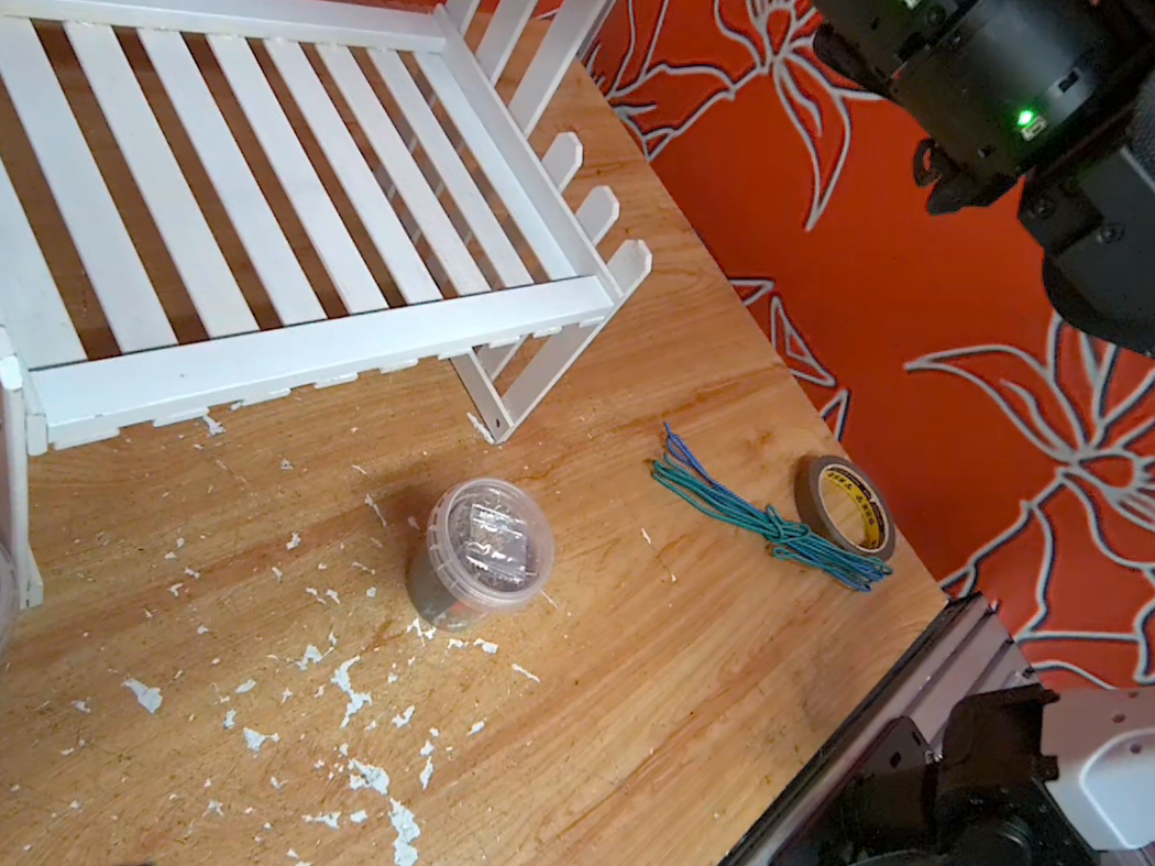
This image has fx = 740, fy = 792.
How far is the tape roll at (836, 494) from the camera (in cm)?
62.2
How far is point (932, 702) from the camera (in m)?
0.60
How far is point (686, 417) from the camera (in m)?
0.62
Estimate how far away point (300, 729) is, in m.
0.36
